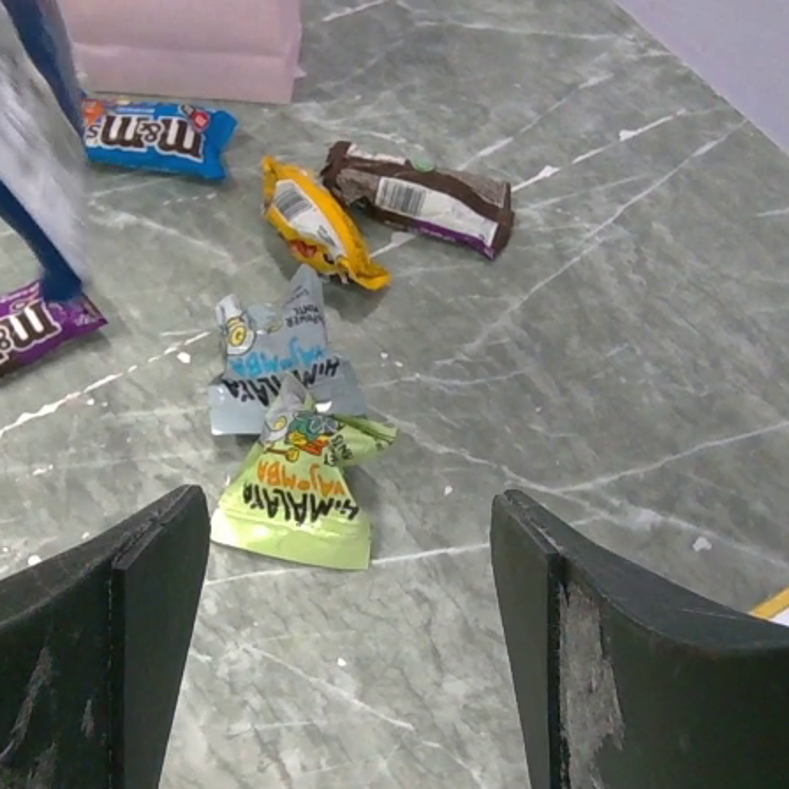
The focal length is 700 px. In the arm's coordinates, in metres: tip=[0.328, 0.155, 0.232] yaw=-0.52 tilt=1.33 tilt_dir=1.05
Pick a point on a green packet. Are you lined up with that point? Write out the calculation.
Green packet: at (289, 509)
Where the gripper would land, going straight down: (364, 642)
Offset right in the picture ≈ -0.041 m
Offset up in the picture ≈ 0.066 m
Picture right, in the arm's axes = (cos(yaw), sin(yaw)) = (cos(-0.52), sin(-0.52)) = (0.868, -0.497)
Picture up, in the arm's axes = (-sin(yaw), cos(yaw)) = (0.497, 0.868)
Move = offset right × picture right + offset up × picture up = -0.041 × (0.868, -0.497) + 0.066 × (0.497, 0.868) = (-0.003, 0.078) m
Target = tip + move = (0.328, 0.155) + (-0.003, 0.078) = (0.325, 0.233) m
Length of the move = √((-0.003)² + 0.078²) = 0.078 m
Lined up (within 0.02 m)? 0.078 ≥ 0.02, so no
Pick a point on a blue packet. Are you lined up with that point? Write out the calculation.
Blue packet: at (129, 132)
Where the gripper would land, going straight down: (364, 642)
Offset right in the picture ≈ -0.164 m
Offset up in the picture ≈ 0.324 m
Picture right, in the arm's axes = (cos(yaw), sin(yaw)) = (cos(-0.52), sin(-0.52)) = (0.868, -0.497)
Picture up, in the arm's axes = (-sin(yaw), cos(yaw)) = (0.497, 0.868)
Move = offset right × picture right + offset up × picture up = -0.164 × (0.868, -0.497) + 0.324 × (0.497, 0.868) = (0.019, 0.363) m
Target = tip + move = (0.328, 0.155) + (0.019, 0.363) = (0.347, 0.518) m
Length of the move = √(0.019² + 0.363²) = 0.363 m
Lined up (within 0.02 m)? 0.363 ≥ 0.02, so no
